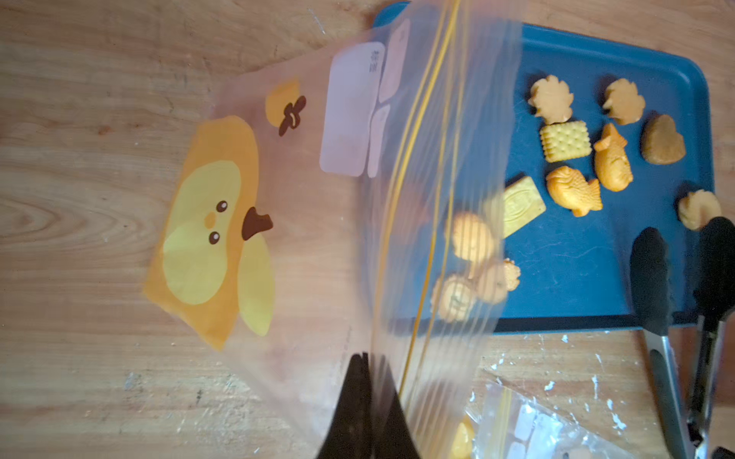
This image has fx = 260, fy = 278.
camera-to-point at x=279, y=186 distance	21.0 centimeters
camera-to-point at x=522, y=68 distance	24.6 centimeters
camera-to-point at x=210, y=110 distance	20.4 centimeters
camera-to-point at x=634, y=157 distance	26.3 centimeters
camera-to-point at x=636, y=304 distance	25.0 centimeters
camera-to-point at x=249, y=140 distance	20.7 centimeters
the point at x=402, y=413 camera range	7.1 centimeters
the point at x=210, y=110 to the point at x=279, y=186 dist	7.7 centimeters
